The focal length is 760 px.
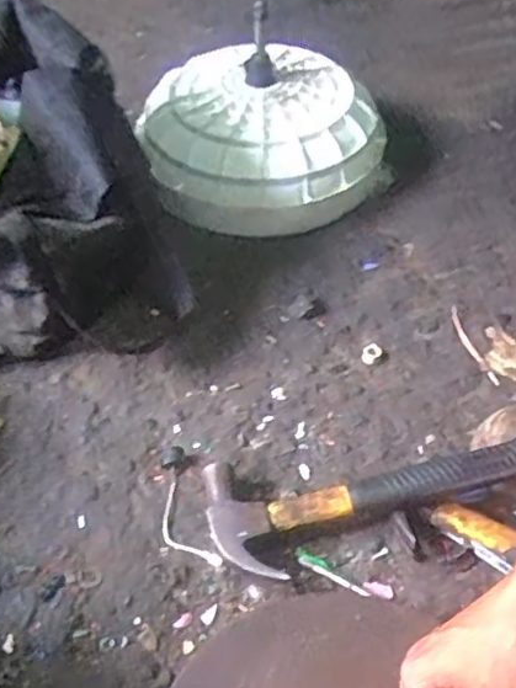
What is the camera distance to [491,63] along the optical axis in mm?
1216

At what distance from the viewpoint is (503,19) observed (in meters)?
1.39

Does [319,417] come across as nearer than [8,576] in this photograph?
No

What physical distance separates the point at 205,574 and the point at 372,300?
1.240 feet

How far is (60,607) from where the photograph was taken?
565 mm

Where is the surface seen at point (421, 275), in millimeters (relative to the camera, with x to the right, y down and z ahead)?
(182, -71, 884)

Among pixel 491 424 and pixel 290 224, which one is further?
pixel 290 224

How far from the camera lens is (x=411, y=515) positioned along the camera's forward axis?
61.7 centimetres

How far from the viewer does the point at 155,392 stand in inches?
29.04

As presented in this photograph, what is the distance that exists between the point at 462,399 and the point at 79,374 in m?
0.37

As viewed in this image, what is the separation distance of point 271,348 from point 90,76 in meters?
0.30

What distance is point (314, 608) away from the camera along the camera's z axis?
53.5 cm

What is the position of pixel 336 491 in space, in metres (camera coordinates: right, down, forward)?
(0.064, 0.122, 0.610)

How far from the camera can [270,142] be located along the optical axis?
906 mm

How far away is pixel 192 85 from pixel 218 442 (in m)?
0.47

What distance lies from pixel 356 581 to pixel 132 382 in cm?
29.7

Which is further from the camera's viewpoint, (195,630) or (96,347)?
(96,347)

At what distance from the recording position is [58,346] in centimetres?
75.1

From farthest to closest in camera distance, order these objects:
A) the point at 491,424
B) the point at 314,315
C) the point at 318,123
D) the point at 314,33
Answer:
1. the point at 314,33
2. the point at 318,123
3. the point at 314,315
4. the point at 491,424

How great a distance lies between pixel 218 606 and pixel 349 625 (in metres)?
0.11

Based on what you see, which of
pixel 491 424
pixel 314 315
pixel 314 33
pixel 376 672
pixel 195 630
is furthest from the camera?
pixel 314 33

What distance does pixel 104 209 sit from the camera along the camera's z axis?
2.436 feet

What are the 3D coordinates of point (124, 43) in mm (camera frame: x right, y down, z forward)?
(-204, -442, 1261)
